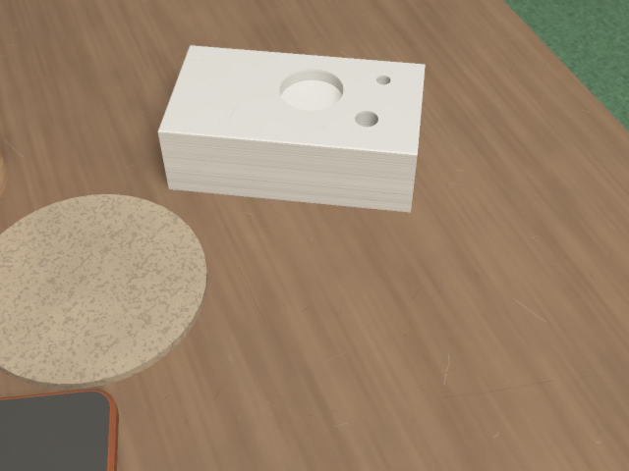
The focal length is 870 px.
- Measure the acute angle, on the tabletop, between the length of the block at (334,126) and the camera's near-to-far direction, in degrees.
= 82
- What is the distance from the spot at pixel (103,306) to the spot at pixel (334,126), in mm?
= 120
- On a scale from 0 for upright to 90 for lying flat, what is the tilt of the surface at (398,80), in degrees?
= 90
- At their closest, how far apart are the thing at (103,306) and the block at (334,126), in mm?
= 13
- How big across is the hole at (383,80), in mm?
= 6
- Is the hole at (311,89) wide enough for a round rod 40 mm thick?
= no
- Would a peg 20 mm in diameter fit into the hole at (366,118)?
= no
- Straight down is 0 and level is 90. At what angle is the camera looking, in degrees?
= 40
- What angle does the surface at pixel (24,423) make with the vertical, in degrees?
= 90
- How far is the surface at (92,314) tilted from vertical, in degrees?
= 90
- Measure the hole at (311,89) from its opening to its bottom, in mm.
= 6
